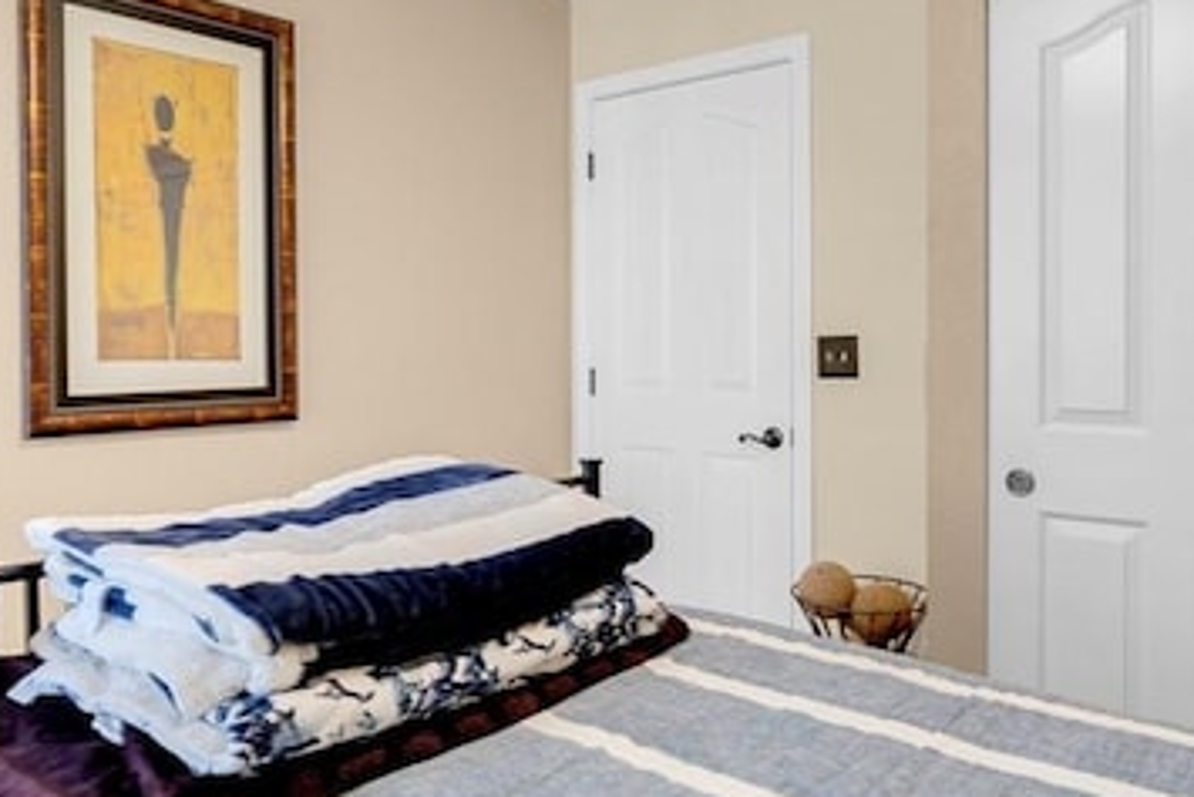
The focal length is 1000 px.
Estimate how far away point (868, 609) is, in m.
2.463
